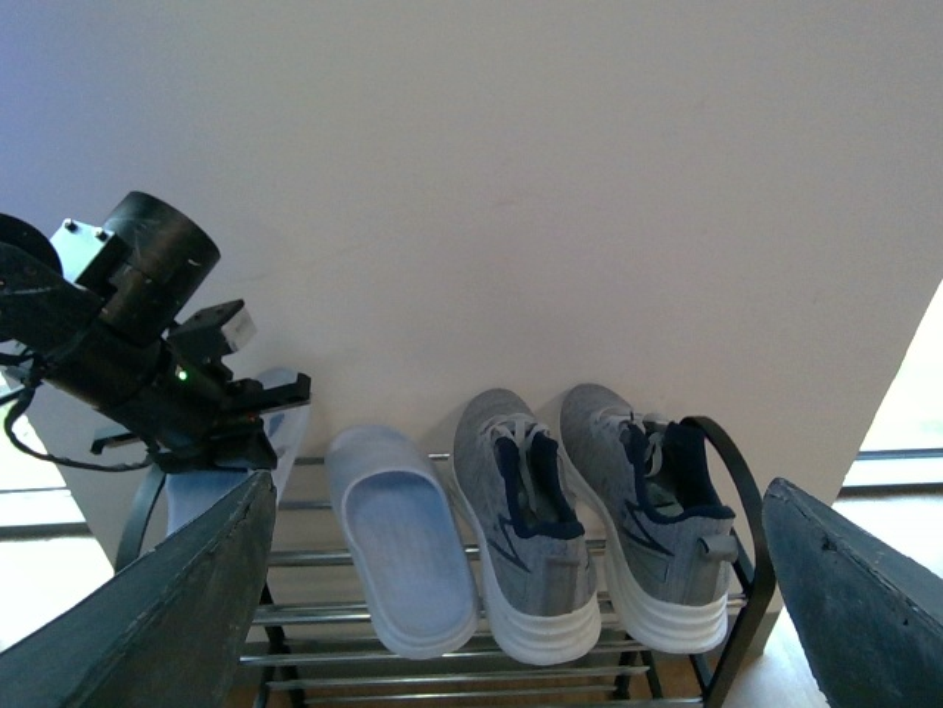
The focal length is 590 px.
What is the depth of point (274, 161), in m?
0.483
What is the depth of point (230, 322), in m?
0.381
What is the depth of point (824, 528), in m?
0.084
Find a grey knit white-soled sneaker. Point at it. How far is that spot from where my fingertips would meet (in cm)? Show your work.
Where the fingertips would meet: pixel (518, 493), depth ~ 10.0 cm
Grey knit white-soled sneaker: pixel (669, 542), depth ~ 38.9 cm
Forward = object depth - fingertip depth = 38.9 - 10.0 = 28.9 cm
Right of the fingertips ~ 12.4 cm
Down from the fingertips ~ 9.8 cm
Straight-line distance = sqrt(forward**2 + right**2 + down**2) = sqrt(28.9**2 + 12.4**2 + 9.8**2) = 32.9 cm
